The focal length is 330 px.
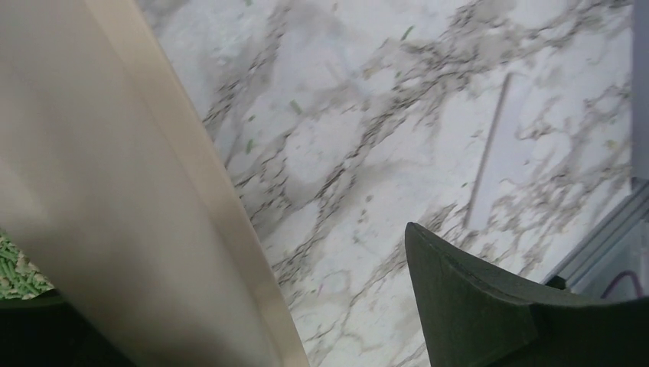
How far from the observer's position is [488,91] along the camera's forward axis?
292 mm

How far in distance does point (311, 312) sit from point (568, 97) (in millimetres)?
343

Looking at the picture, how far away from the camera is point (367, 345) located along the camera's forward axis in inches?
12.34

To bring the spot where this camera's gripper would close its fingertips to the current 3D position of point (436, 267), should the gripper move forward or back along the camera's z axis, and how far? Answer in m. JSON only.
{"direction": "back", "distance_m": 0.043}

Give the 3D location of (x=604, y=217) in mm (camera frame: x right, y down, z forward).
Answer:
(394, 43, 465)

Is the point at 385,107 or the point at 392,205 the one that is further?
the point at 392,205

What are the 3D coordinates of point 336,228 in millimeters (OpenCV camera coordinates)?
(7, 33, 259)

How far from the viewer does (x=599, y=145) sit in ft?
1.33

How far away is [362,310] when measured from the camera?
0.974 ft

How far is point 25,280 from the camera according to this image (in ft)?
0.55

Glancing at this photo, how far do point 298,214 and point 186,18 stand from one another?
0.14 meters

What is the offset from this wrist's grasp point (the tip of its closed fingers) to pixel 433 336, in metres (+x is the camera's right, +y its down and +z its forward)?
(0.043, 0.032, -0.037)

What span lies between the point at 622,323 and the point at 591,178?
18.87 inches

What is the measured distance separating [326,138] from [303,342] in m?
0.17

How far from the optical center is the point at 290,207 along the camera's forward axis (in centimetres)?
23.6

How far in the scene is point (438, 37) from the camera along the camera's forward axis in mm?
252

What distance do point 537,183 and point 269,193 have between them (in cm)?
30.9

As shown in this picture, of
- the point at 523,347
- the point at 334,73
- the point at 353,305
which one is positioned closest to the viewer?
the point at 523,347

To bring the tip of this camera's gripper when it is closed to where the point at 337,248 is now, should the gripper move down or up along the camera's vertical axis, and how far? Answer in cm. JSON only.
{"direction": "down", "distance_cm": 3.0}

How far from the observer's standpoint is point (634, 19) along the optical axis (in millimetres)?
364

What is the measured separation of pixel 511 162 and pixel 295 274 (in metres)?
0.24

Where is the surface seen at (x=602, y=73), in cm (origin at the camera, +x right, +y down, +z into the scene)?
(30.6, -12.7, 36.5)

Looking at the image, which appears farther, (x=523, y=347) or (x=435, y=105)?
(x=435, y=105)

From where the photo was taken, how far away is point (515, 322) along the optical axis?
0.207ft

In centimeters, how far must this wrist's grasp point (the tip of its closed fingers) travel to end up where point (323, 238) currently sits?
10.9

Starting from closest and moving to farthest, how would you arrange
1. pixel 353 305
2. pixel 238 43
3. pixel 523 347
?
pixel 523 347
pixel 238 43
pixel 353 305

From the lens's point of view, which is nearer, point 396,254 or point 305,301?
point 305,301
